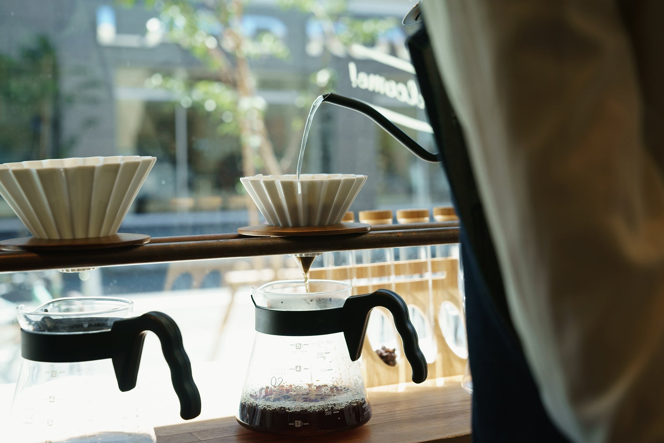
I need to know which of pixel 592,160 and the glass carafe with coffee located at 315,357 is farther from the camera. Answer in a sentence.
=> Comparing pixel 592,160 with the glass carafe with coffee located at 315,357, the object at greater depth is the glass carafe with coffee located at 315,357.
Please tell me the depth of the round wooden saucer located at 304,230 as seen from the camera. Give it in centimeters. Answer in a sentence.
=> The depth at the round wooden saucer located at 304,230 is 87.9 cm.
If you stretched a string from the round wooden saucer located at 304,230 straight to the glass carafe with coffee located at 315,357, how long would it be in centimeters? Answer in a sentence.
=> From the round wooden saucer located at 304,230 to the glass carafe with coffee located at 315,357 it is 13.6 cm.
If I'm looking through this camera, how far away is pixel 301,364 in centimeters? Answer in a sentence.
=> Relative to the camera, pixel 301,364 sits at a depth of 91.7 cm.
Pixel 476,36 or pixel 80,181, farther from camera? Answer in a sentence.
=> Comparing pixel 476,36 with pixel 80,181, the object at greater depth is pixel 80,181.
